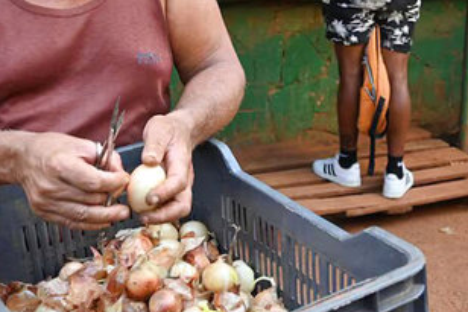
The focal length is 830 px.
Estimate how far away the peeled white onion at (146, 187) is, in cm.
156.4
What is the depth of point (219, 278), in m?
1.793
